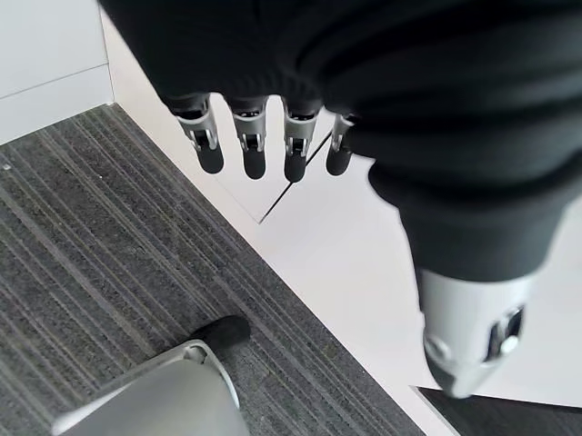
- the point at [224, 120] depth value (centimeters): 42.1
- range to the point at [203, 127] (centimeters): 13.6
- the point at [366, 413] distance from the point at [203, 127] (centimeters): 66.1
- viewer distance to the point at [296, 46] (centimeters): 5.4
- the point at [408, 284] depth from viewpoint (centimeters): 37.0
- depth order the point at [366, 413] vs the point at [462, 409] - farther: point at [366, 413]
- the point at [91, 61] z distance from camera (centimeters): 52.2
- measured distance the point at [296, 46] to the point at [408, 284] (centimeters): 36.2
